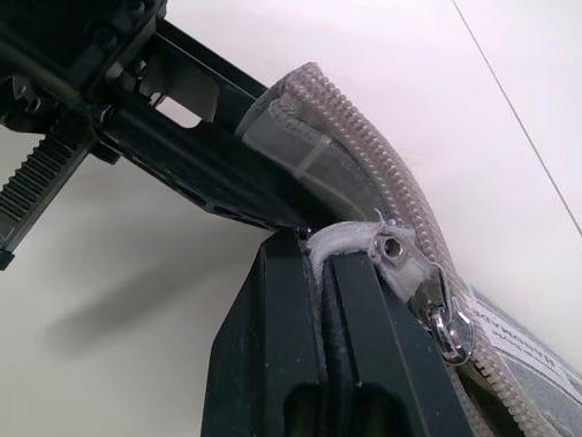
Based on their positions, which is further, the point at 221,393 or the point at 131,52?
the point at 131,52

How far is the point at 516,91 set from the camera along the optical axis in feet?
0.965

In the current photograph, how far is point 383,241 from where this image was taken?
84mm

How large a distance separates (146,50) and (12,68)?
1.24 inches

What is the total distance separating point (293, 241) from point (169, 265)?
0.280ft

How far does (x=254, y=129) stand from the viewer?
0.101 meters

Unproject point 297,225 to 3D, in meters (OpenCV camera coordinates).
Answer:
(0.001, 0.002, 0.104)

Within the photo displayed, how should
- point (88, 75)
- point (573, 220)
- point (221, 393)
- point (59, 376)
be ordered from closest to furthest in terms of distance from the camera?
point (221, 393), point (88, 75), point (59, 376), point (573, 220)

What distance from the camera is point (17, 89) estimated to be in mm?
94

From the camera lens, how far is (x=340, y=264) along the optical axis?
0.076 meters

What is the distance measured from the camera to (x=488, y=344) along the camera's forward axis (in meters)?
0.090

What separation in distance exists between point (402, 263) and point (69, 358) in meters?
0.115

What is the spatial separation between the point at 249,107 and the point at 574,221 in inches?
8.71

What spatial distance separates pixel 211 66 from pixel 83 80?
33 mm

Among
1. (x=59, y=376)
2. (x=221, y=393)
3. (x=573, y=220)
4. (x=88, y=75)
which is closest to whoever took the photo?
(x=221, y=393)

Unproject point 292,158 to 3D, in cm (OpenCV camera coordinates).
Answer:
(0.0, -1.3, 10.1)

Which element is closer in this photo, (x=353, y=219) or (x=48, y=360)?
(x=353, y=219)

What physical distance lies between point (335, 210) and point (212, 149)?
3.1cm

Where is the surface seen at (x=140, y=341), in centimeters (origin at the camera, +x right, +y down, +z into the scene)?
(-5.1, 4.1, 15.0)

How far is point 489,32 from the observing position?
1.039 ft

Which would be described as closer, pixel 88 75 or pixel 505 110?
pixel 88 75

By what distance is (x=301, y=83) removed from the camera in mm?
91

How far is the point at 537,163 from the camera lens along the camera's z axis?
0.877 ft
